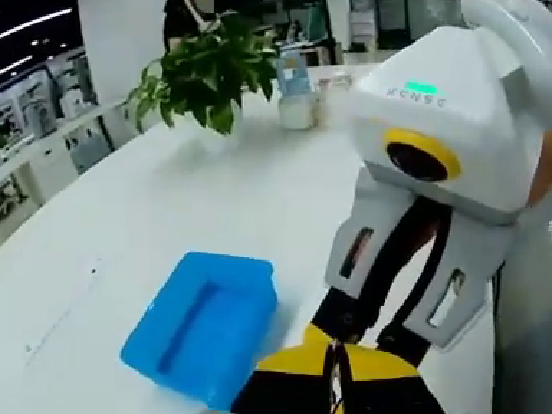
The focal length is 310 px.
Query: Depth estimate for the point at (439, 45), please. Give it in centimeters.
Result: ~7.6 cm
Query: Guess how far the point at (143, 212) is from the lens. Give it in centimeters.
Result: ~59.7 cm
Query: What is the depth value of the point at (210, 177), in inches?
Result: ~25.8 in
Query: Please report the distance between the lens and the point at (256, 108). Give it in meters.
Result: ~1.048 m
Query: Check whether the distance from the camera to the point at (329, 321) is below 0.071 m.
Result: no
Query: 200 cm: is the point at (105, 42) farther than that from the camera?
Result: yes
